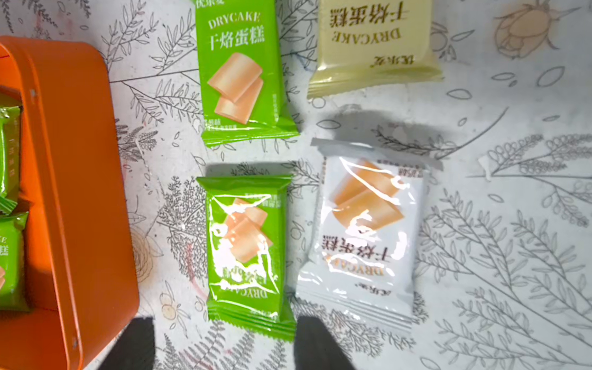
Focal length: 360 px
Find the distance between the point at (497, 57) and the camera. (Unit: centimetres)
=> 15.9
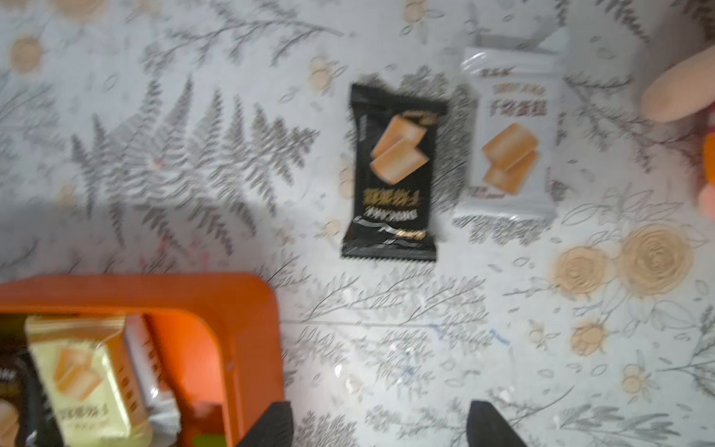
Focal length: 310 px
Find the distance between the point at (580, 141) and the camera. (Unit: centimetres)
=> 16.3
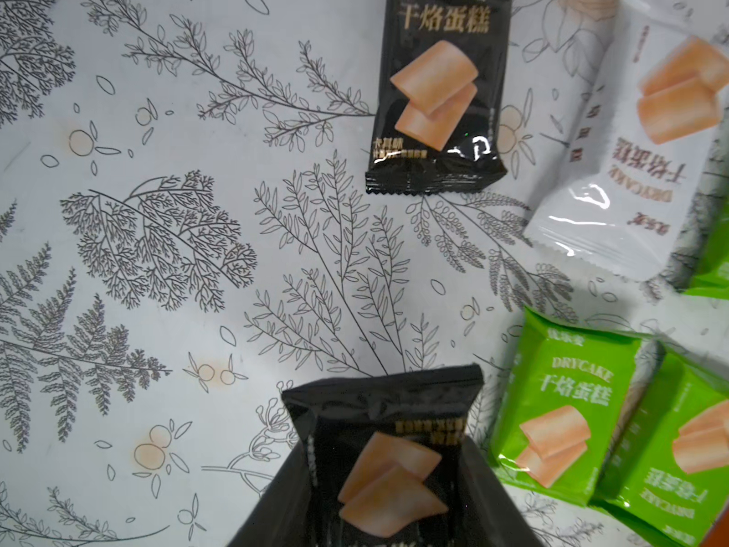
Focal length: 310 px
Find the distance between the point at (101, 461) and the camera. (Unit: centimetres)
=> 14.0
